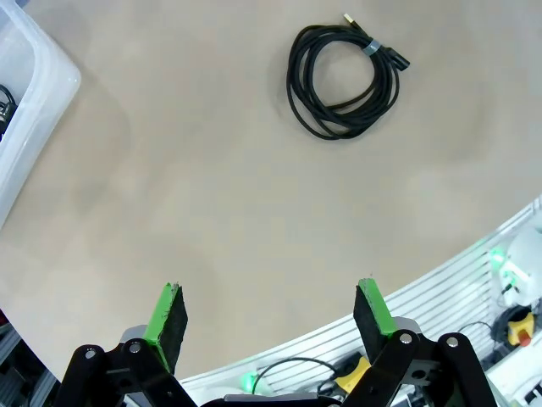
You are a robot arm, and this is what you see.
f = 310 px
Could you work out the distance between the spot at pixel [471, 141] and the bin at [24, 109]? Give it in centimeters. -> roughly 52.2 cm
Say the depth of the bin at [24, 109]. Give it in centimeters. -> roughly 19.7 cm
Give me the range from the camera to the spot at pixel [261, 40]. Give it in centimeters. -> roughly 30.5 cm
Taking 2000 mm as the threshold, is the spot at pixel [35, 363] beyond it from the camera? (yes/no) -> no
